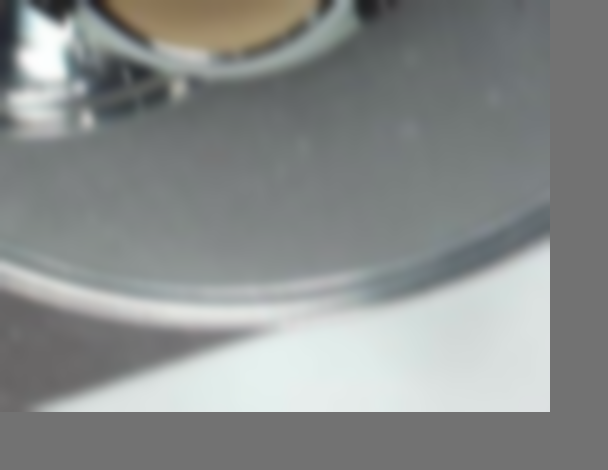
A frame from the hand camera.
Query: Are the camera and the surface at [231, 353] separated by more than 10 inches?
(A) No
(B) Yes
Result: B
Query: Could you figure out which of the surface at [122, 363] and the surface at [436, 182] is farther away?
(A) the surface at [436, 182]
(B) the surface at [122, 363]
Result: B
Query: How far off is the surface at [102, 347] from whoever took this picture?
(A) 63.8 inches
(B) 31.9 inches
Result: B
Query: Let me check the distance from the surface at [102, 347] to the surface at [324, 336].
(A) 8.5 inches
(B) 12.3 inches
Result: A
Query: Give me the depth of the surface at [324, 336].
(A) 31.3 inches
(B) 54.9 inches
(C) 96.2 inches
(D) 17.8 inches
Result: A
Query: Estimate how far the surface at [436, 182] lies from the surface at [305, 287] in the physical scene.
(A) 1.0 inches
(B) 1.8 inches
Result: B
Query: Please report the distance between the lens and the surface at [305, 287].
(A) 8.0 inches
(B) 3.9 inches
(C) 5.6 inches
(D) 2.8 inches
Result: A
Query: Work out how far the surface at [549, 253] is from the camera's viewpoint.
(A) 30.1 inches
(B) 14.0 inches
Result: A
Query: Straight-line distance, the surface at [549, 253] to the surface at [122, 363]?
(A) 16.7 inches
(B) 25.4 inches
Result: A
